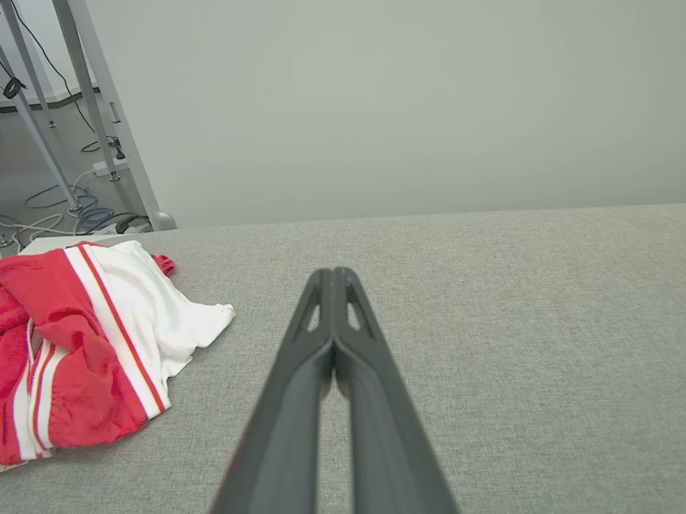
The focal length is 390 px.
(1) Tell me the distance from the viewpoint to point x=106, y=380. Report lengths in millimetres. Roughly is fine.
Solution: 245 mm.
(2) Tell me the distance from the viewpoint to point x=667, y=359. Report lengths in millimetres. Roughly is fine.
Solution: 275 mm.
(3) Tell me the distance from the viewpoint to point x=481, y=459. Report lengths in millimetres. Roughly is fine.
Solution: 228 mm.
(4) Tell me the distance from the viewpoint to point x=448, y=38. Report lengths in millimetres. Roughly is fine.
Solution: 537 mm.
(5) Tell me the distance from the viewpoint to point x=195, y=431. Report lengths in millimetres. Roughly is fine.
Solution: 248 mm.
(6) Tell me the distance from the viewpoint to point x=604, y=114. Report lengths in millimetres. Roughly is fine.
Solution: 588 mm.
